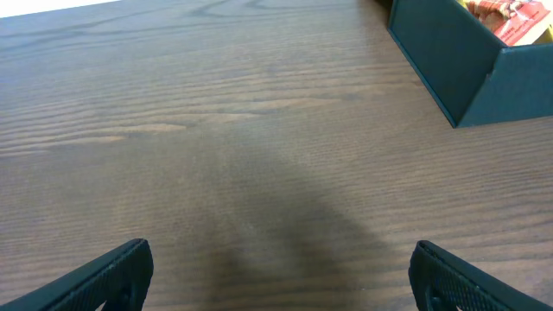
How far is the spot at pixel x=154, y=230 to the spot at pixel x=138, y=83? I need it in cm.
Around 19.8 centimeters.

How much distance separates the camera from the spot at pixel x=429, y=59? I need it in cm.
Around 28.5 centimeters.

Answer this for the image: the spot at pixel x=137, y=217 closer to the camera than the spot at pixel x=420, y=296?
No.

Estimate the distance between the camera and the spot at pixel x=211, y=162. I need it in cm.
Around 25.3 centimeters.

